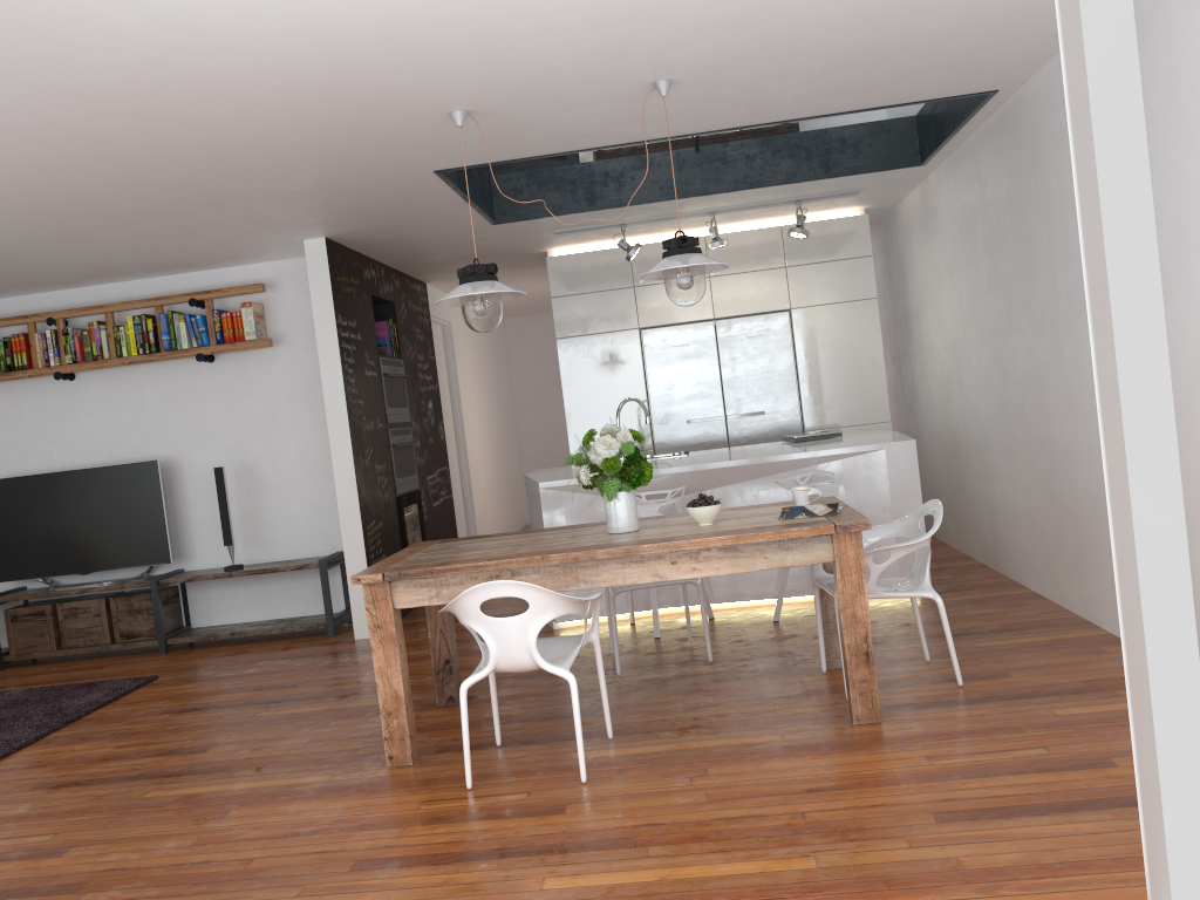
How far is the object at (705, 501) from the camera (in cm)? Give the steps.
Endpoints: (686, 505), (720, 500)
Physical size ~ 13.6 cm
Size in the image = sqrt((720 - 686)**2 + (505 - 500)**2) = 34 px
Focal length ~ 1040 px
Distance from the camera = focal length * physical size / size in the image = 1040 * 13.6 / 34 = 416.0 cm
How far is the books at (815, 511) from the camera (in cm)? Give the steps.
Endpoints: (780, 513), (841, 507)
Physical size ~ 24.4 cm
Size in the image = sqrt((841 - 780)**2 + (513 - 507)**2) = 61 px
Distance from the camera = focal length * physical size / size in the image = 1040 * 24.4 / 61 = 416.0 cm
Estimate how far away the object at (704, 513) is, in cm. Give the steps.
Endpoints: (686, 511), (721, 507)
Physical size ~ 13.9 cm
Size in the image = sqrt((721 - 686)**2 + (511 - 507)**2) = 35 px
Distance from the camera = focal length * physical size / size in the image = 1040 * 13.9 / 35 = 413.0 cm
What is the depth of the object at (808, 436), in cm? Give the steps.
Endpoints: (781, 440), (842, 432)
Physical size ~ 37.9 cm
Size in the image = sqrt((842 - 781)**2 + (440 - 432)**2) = 62 px
Distance from the camera = focal length * physical size / size in the image = 1040 * 37.9 / 62 = 635.7 cm
